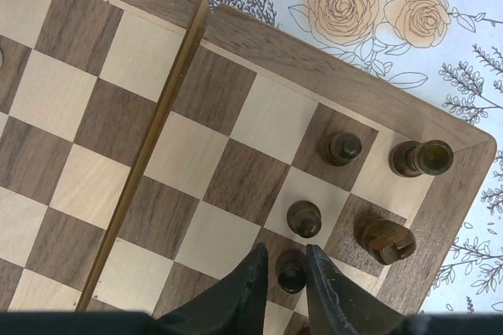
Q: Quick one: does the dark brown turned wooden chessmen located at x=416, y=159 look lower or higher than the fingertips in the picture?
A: Higher.
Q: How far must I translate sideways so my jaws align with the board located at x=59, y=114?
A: 0.100m to the left.
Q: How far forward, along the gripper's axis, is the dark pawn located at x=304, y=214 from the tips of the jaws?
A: Roughly 0.014m.
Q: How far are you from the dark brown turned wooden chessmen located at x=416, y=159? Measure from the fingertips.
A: Roughly 0.062m.
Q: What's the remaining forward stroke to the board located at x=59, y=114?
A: Roughly 0.052m.
